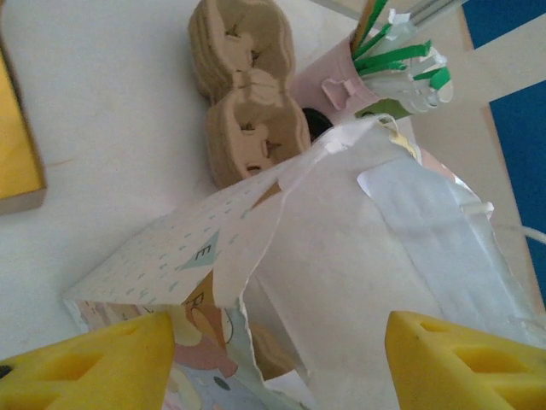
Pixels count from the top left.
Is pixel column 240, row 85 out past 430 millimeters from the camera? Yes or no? no
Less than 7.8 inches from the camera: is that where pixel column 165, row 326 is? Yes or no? yes
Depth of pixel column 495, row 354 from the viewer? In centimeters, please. 6.9
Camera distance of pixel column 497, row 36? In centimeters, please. 63.3
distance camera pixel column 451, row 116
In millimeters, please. 705
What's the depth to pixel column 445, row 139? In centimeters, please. 71.8
